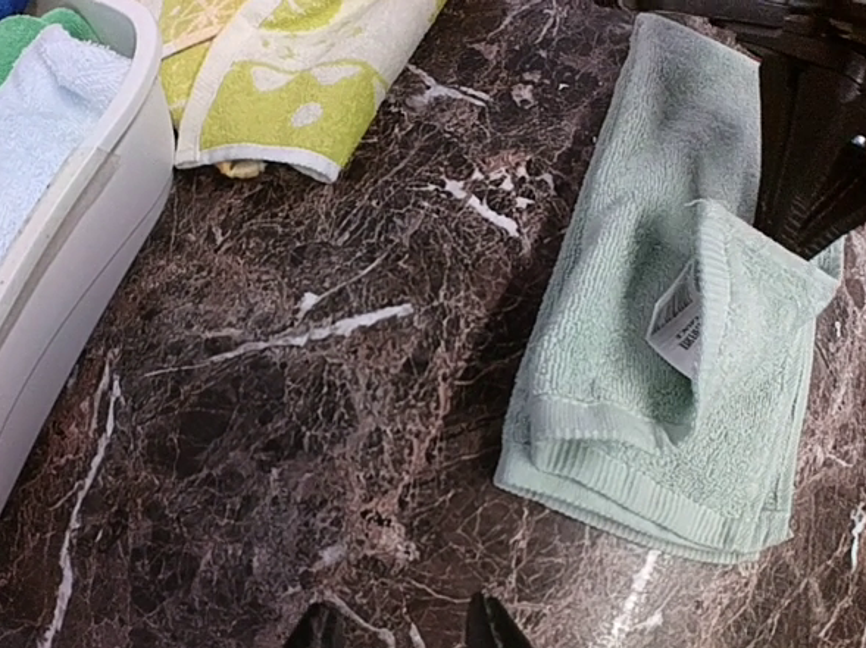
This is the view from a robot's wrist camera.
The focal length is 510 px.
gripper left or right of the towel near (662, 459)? left
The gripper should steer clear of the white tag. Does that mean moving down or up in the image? down
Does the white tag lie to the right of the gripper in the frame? yes
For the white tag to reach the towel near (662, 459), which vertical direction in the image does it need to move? down
